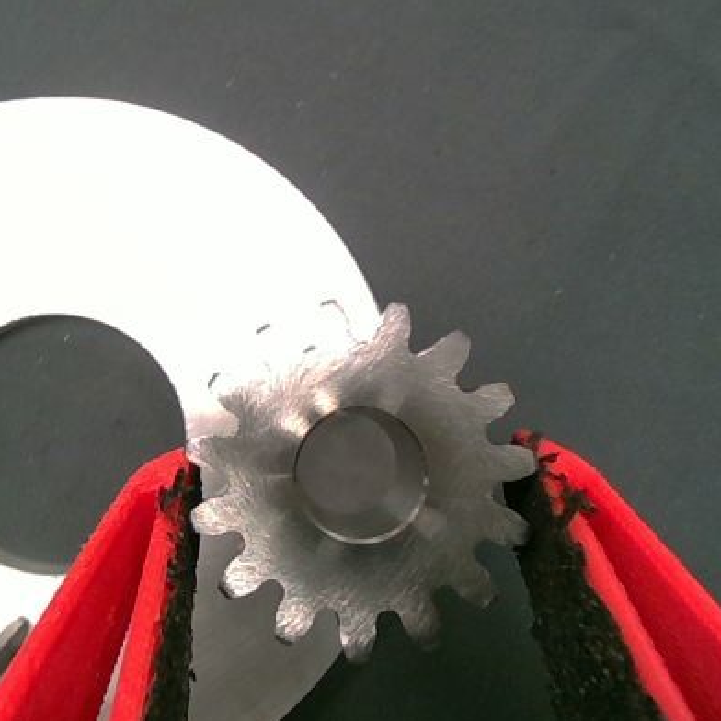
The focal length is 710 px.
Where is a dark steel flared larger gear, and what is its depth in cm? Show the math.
Location: (352, 436)
Endpoints: (299, 350), (435, 633)
Size in pixels = sqrt((435 - 299)^2 + (633 - 350)^2) = 314 px
Physical size: about 3.5 cm
Depth = focal length * physical size / size in pixels = 710 * 3.5 / 314 = 7.9 cm
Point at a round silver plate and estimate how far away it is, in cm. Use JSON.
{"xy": [127, 217], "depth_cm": 14.0}
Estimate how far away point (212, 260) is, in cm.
14.0
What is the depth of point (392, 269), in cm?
14.9
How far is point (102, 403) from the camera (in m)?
0.141
